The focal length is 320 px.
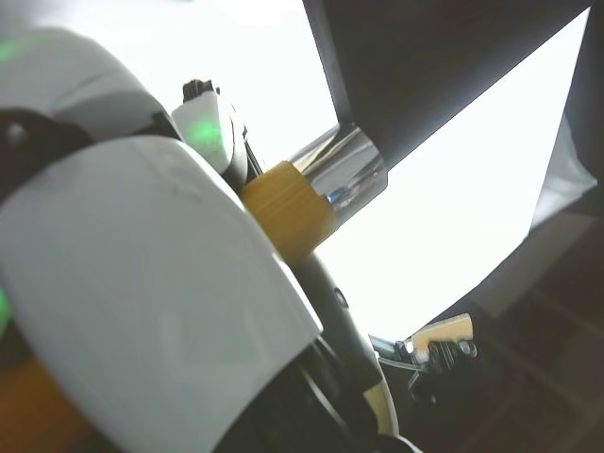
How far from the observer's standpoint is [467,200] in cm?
47.4

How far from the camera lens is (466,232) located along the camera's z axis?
1.726 ft

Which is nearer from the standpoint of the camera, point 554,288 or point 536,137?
point 536,137

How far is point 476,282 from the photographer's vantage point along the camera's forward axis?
0.671 m

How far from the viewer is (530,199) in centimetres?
57.8

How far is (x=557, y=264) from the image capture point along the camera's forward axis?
1.980 m

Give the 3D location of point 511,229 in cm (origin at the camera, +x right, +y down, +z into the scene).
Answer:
(39.3, -4.8, 61.2)

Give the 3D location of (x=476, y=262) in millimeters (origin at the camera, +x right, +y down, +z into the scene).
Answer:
(319, 18, 611)

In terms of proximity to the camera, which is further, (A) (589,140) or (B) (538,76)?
(A) (589,140)

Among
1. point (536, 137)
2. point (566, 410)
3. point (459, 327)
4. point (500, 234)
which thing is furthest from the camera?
point (566, 410)

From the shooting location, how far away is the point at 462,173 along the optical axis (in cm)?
43.3

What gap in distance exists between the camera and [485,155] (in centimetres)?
43.4

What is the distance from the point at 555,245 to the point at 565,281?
0.845 ft

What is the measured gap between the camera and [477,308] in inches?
79.76

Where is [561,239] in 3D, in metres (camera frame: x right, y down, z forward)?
(1.588, -0.094, 1.956)

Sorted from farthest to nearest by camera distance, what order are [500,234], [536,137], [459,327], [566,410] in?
[566,410], [500,234], [536,137], [459,327]

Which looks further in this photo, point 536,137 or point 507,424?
point 507,424

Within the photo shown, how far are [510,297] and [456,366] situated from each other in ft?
6.723

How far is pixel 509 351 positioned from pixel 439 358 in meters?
2.171

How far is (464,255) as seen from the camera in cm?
57.0

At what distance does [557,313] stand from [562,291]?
15.4cm

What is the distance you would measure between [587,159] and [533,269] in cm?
170.2

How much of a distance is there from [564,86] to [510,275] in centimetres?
184.4
